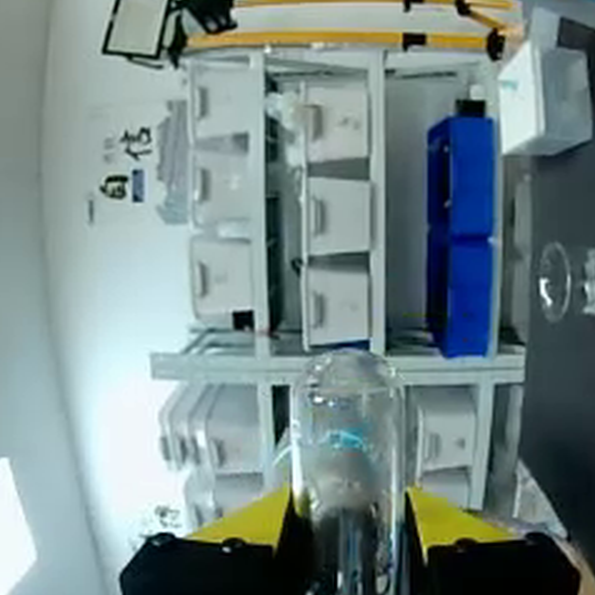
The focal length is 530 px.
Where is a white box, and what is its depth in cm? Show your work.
Location: (333, 203)
Opposite edges: (337, 181), (337, 253)
Apparent size = 253 - 181 = 72 px
True size ~ 24.4 cm
Distance = focal length * true size / apparent size = 530 * 24.4 / 72 = 179.6 cm
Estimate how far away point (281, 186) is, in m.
2.123
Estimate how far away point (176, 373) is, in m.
1.918
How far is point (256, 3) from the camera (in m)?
1.771
